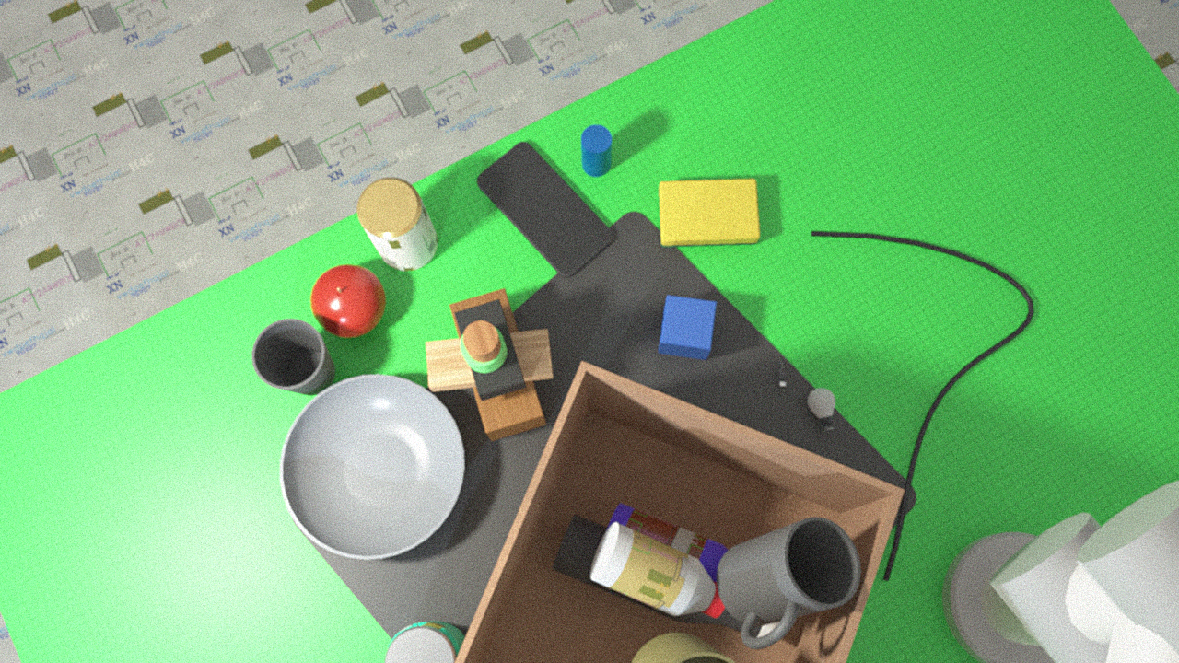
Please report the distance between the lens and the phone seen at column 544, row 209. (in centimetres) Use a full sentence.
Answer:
From the look of it, the phone seen at column 544, row 209 is 123.0 cm from the camera.
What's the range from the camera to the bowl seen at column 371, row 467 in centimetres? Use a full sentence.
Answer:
The distance between the lens and the bowl seen at column 371, row 467 is 116.7 cm.
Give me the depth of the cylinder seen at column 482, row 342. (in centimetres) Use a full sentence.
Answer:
The distance from the camera to the cylinder seen at column 482, row 342 comes out to 101.2 cm.
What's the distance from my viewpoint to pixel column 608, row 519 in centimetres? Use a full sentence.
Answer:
From the lens, pixel column 608, row 519 is about 115.3 cm away.
